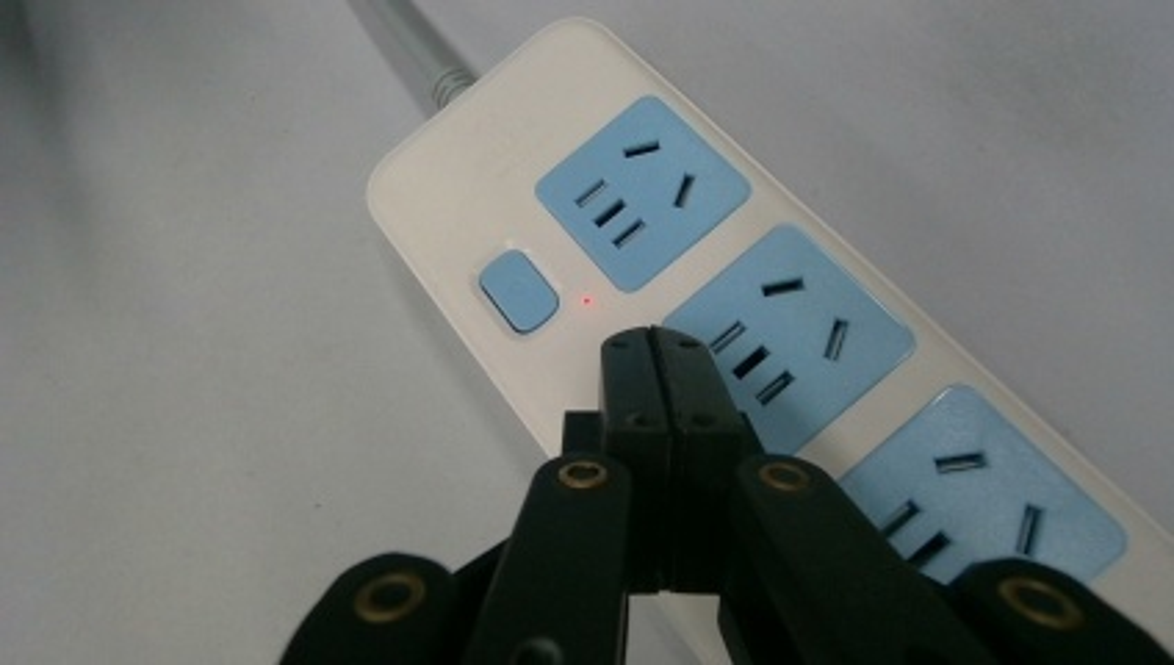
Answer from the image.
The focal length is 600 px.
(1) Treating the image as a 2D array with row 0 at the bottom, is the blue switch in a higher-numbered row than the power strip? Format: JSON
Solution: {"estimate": "no"}
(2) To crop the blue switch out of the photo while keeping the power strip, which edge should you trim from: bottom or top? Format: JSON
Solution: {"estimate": "bottom"}
